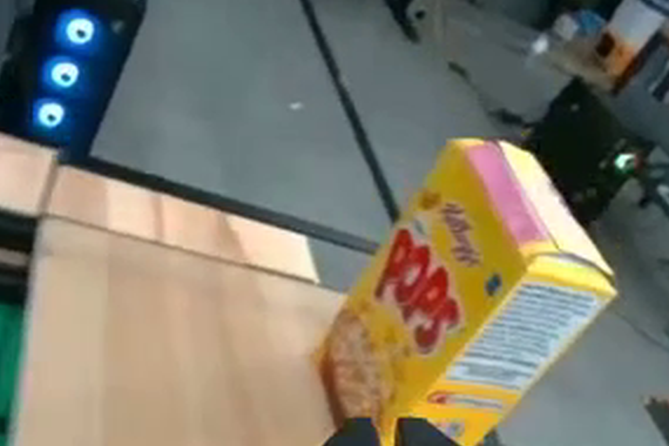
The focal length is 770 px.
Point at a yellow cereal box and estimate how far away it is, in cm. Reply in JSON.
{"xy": [470, 296], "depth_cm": 25.6}
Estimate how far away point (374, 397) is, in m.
0.300
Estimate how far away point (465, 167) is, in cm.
27.1
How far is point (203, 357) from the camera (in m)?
0.314
